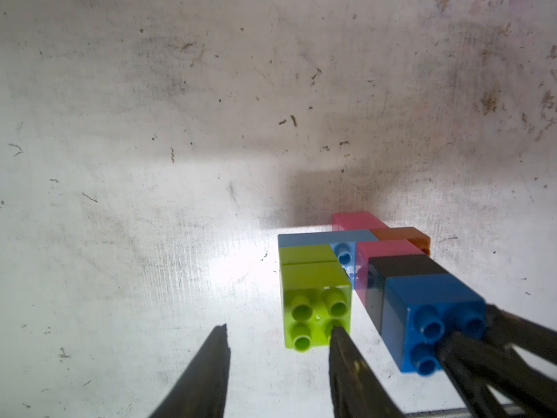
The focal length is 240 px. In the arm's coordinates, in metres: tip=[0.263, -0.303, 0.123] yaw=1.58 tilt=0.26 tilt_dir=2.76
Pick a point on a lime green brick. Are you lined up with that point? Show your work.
Lime green brick: at (314, 285)
Going straight down, the gripper lands at: (275, 310)
Error right in the image: about 0.019 m
Error up in the image: about 0.011 m
Image right, in the arm's axes = (cos(yaw), sin(yaw)) = (cos(1.58), sin(1.58)) = (-0.009, 1.000)
Image up, in the arm's axes = (-sin(yaw), cos(yaw)) = (-1.000, -0.009)
Move = error right * image right + error up * image up = 0.019 * (-0.009, 1.000) + 0.011 * (-1.000, -0.009) = (-0.011, 0.019) m
New position = tip + move = (0.263, -0.303) + (-0.011, 0.019) = (0.252, -0.284) m
Length of the move = sqrt((-0.011)^2 + 0.019^2) = 0.022 m
Lined up (within 0.02 m)? 0.022 >= 0.02, so no
